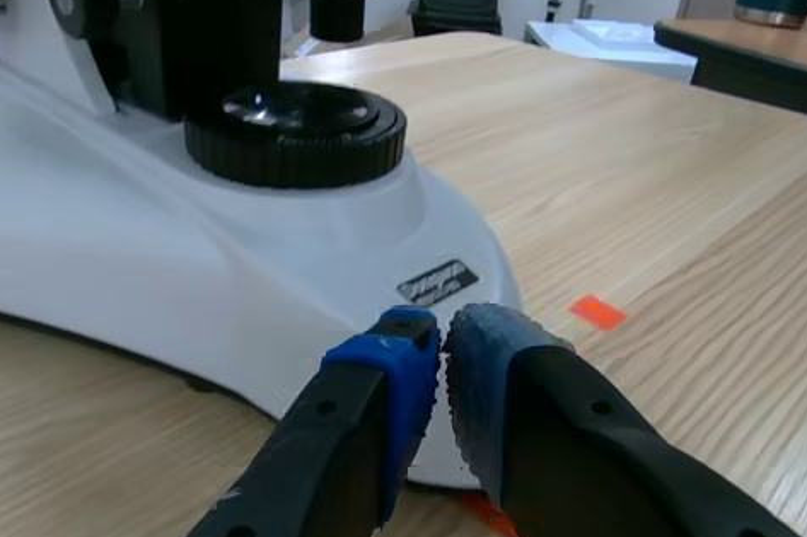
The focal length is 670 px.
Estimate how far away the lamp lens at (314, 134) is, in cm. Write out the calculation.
Physical size ~ 6.1 cm
Opposite edges: (185, 134), (405, 134)
Size in pixels = 405 - 185 = 220 px
Depth = focal length * physical size / size in pixels = 670 * 6.1 / 220 = 18.6 cm
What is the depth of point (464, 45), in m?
0.670
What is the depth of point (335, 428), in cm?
11.1
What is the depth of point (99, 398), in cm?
21.4
